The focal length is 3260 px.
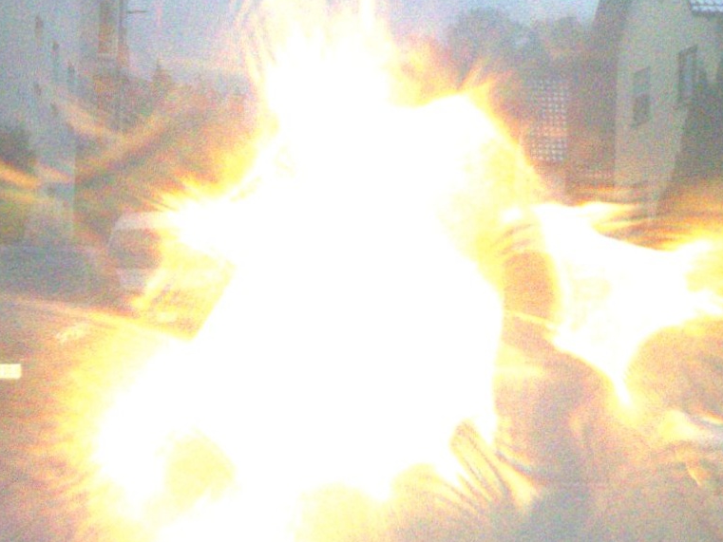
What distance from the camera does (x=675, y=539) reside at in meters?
16.8

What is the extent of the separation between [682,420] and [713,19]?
5208cm

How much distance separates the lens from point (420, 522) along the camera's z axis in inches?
718

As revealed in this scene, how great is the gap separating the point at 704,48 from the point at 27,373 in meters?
51.6

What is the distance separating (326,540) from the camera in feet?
54.2

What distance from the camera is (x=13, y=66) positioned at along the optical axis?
5465cm

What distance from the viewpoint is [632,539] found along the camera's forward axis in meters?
16.8

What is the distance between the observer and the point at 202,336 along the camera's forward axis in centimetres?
4134

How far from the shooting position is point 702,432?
2399 cm

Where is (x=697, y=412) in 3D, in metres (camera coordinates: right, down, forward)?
(2.75, 1.15, 26.56)

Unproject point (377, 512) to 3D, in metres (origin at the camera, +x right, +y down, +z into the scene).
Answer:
(0.09, 1.36, 18.48)

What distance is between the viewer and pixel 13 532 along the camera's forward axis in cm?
1703

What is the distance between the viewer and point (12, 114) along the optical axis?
1752 inches

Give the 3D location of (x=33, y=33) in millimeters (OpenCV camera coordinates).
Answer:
(-5464, -3940, 54715)

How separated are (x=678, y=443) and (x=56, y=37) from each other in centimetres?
3231
